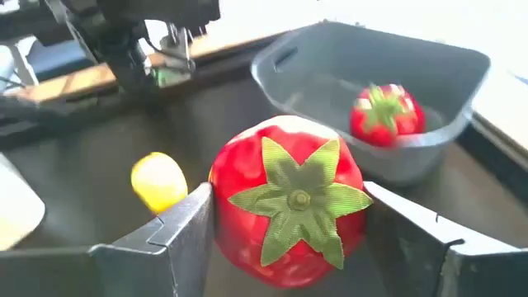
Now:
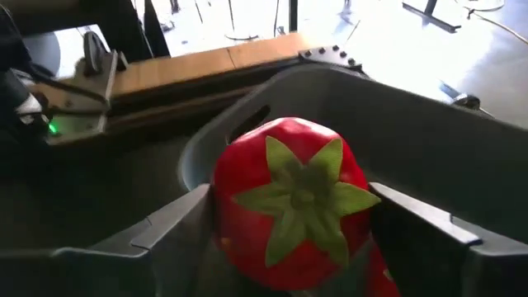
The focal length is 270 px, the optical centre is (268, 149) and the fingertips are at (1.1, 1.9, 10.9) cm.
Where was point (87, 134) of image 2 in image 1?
[181, 79]
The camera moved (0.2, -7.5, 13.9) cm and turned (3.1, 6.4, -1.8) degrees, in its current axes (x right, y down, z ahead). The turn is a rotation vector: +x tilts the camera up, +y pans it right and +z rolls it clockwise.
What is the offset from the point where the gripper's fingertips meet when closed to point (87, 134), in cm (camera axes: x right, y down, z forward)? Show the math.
In image 1: (181, 79)
Lens distortion: small
Corrected for the turn = (181, 79) rotated by (-3.1, -6.4, 1.8) degrees = (150, 88)
Disparity in x = 150 - 87 = 63 px
Pixels from centre = 150 - 268 = -118 px
Depth = (focal length * move right - pixels from centre * move ahead) / disparity = (270 * 0.2 - (-118) * 13.9) / 63 = (54 - (-1640.2)) / 63 = 1694.2 / 63 = 26.9 cm
Right of the camera ≈ -18.3 cm
Down from the camera ≈ -1.6 cm
Offset = (right, down, depth) - fingertips = (-18.3, -1.6, 26.9) - (1.1, 1.9, 10.9) = (-19.4, -3.5, 16.0) cm
Would closing now pinch that exact spot? no
